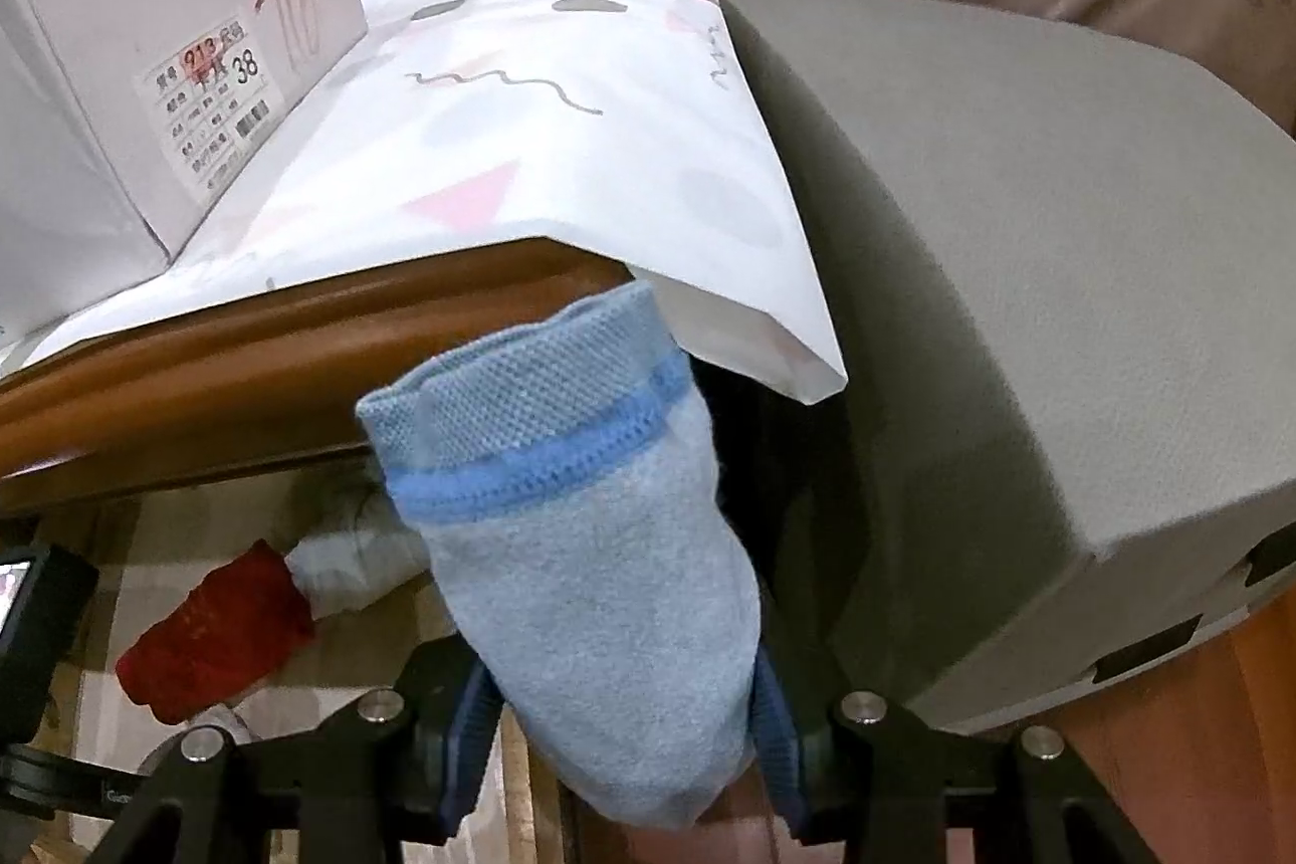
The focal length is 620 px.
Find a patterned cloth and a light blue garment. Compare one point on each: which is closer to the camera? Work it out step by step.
Patterned cloth: at (552, 152), depth ≈ 12.5 cm
Light blue garment: at (572, 533), depth ≈ 7.9 cm
Comparison: 7.9 < 12.5
Closer: light blue garment
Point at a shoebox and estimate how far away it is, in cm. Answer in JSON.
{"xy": [160, 61], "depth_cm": 11.4}
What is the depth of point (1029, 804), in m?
0.053
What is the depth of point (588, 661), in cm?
8.5
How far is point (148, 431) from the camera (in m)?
0.123
